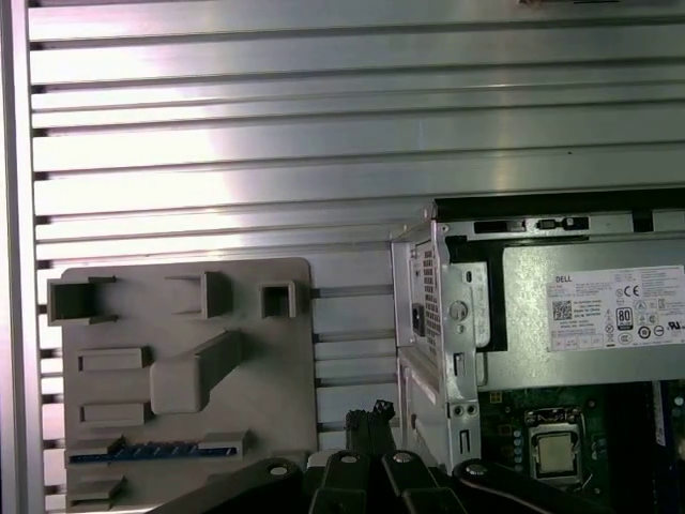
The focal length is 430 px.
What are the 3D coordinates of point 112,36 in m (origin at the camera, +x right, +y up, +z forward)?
(-0.209, 0.207, 0.385)

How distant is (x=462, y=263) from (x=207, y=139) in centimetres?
27.3

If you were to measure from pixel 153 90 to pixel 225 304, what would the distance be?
0.21 m

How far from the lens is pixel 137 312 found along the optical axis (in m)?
0.37

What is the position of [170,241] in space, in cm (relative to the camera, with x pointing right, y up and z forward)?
(-15.3, 1.9, 37.9)

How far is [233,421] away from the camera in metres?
0.37

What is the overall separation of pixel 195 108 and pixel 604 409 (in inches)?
17.76

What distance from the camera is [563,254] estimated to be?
0.742 feet

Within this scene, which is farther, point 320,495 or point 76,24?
point 76,24

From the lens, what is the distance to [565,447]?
0.36 m

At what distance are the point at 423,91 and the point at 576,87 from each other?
14.3 cm

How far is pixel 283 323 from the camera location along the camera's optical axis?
37.3 centimetres

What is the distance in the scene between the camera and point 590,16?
1.284 ft

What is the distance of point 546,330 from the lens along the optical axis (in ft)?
0.74

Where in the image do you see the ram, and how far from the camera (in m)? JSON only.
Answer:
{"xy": [151, 451], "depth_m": 0.350}

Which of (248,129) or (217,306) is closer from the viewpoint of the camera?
(217,306)

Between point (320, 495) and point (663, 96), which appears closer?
point (320, 495)

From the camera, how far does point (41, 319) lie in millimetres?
375
